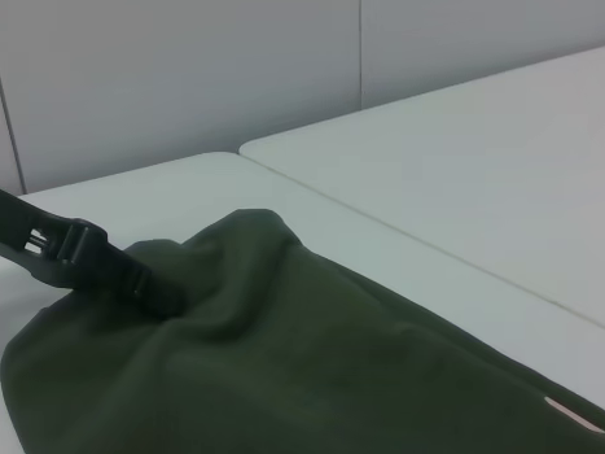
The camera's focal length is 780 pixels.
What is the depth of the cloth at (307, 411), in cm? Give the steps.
Physical size ≈ 29.5 cm
Edge pixels: (9, 411), (604, 411)
Size in pixels = 604 - 9 = 595 px
Depth = focal length · physical size / size in pixels = 780 · 29.5 / 595 = 38.7 cm
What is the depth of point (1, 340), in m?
0.492
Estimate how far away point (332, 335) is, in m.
0.441
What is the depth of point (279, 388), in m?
0.402
